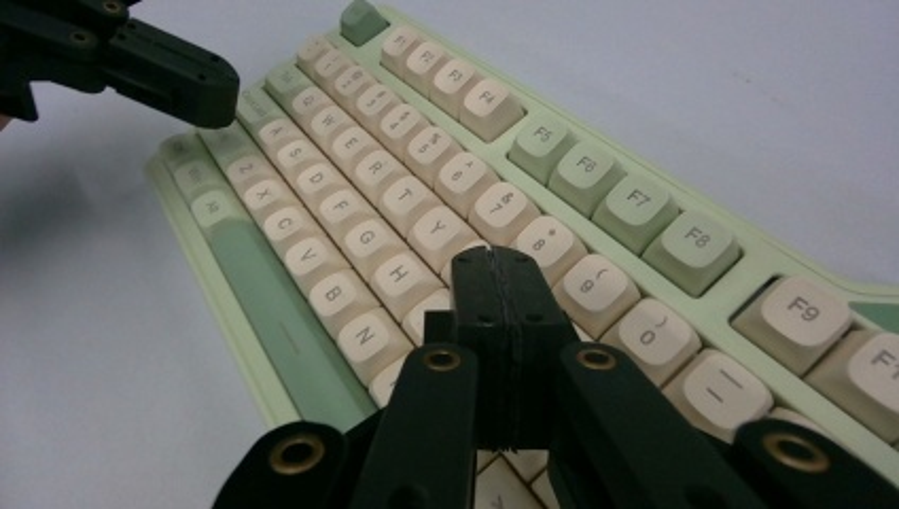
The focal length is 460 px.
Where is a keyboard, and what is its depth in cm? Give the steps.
Position in the image: (391, 160)
Opposite edges: (161, 199), (811, 261)
Size in the image = √((811 - 161)² + (261 - 199)²) = 653 px
True size ≈ 23.0 cm
Distance from the camera = focal length · true size / size in the image = 460 · 23.0 / 653 = 16.2 cm
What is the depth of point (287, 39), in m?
0.29
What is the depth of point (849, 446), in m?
0.10
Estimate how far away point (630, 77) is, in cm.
21.2
